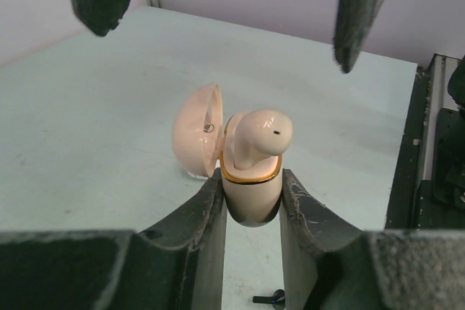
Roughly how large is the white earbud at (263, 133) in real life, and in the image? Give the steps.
True size ≈ 2.1 cm
Opposite edges: (233, 147), (291, 122)
Size in the image = √((291 − 233)² + (147 − 122)²) = 63 px
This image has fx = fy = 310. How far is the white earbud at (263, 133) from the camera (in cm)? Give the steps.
Distance from the camera = focal length × true size ÷ size in the image = 310 × 2.1 ÷ 63 = 10.3 cm
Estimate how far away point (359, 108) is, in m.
0.501
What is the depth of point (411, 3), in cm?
60.4
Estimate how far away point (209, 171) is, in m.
0.102
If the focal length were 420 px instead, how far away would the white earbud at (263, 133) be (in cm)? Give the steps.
Distance from the camera = focal length × true size ÷ size in the image = 420 × 2.1 ÷ 63 = 14.0 cm
